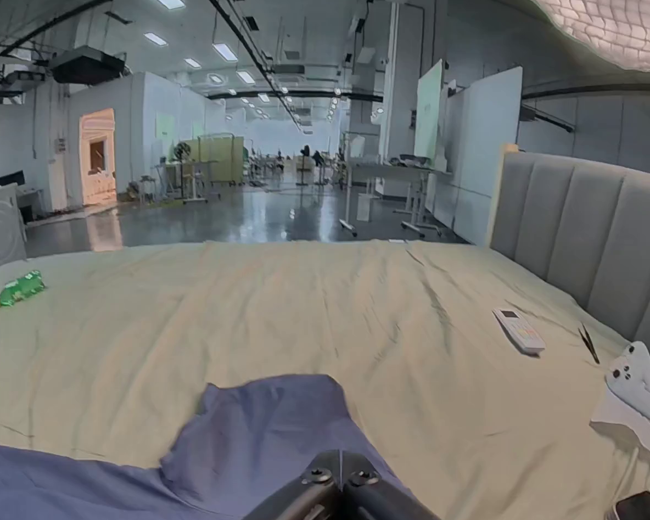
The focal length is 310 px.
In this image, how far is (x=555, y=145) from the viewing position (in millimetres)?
6861

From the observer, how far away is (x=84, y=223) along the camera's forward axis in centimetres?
442.3

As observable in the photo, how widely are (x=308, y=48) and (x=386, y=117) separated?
3.11 metres

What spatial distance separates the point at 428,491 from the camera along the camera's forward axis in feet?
0.67

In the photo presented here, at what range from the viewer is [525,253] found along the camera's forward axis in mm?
798

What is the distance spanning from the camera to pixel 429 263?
0.79m

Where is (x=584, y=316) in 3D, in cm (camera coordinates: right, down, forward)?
(56.0, 9.4, 51.0)

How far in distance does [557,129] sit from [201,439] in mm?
10006

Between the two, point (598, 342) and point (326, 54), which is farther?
point (326, 54)

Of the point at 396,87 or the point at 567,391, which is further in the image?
the point at 396,87

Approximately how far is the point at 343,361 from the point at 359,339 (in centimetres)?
6.0

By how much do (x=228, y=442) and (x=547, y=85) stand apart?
31.201ft

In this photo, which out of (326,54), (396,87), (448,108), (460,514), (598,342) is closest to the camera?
(460,514)

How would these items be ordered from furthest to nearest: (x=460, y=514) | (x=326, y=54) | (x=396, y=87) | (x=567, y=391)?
(x=326, y=54) → (x=396, y=87) → (x=567, y=391) → (x=460, y=514)

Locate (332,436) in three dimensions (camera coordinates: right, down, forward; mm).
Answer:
(6, 168, 264)

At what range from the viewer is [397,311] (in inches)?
20.79

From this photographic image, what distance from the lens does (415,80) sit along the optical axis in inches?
203.82

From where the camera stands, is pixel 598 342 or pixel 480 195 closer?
pixel 598 342

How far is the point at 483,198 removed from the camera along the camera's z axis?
272.8 centimetres

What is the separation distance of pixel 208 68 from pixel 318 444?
27.446ft

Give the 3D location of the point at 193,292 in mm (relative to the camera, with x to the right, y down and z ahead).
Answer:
(-258, 57, 577)

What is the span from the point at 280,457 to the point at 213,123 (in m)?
7.76

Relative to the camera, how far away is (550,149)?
6945mm
